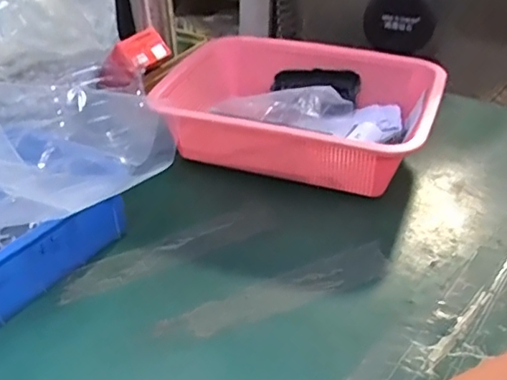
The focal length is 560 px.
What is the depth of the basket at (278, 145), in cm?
65.7
